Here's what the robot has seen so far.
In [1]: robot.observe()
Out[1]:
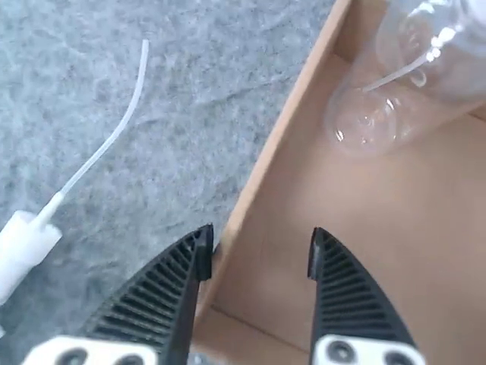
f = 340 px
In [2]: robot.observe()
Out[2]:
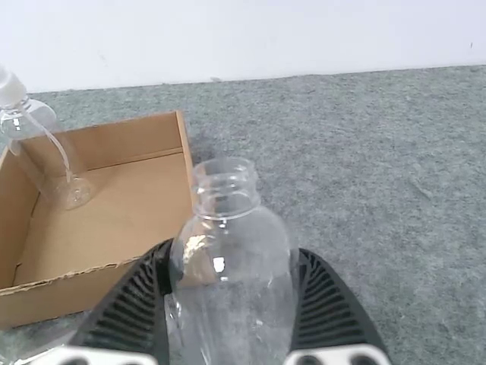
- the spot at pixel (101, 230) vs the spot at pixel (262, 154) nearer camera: spot at pixel (101, 230)
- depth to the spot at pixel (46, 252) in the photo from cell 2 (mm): 279
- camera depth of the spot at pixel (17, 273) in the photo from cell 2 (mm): 266
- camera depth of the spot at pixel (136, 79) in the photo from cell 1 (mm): 192
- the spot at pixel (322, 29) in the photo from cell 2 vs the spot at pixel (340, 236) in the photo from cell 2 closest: spot at pixel (340, 236) in the photo from cell 2
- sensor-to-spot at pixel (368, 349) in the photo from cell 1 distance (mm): 76
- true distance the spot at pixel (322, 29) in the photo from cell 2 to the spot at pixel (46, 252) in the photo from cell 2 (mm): 385
